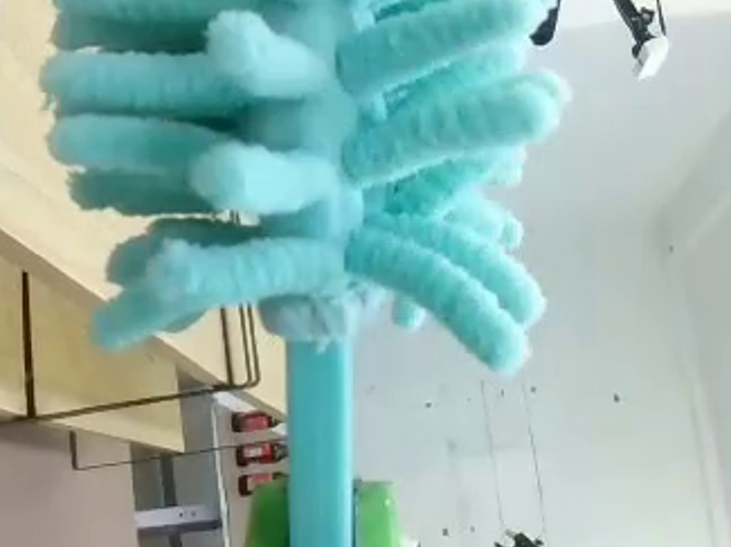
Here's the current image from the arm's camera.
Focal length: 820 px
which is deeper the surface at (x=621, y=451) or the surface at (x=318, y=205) the surface at (x=621, y=451)
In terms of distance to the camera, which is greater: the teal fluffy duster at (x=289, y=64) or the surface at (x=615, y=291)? the surface at (x=615, y=291)
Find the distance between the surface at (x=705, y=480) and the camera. 3.37 metres
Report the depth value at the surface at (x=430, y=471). 3.62 metres
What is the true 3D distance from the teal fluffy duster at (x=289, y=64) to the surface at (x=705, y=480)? 3.74 metres
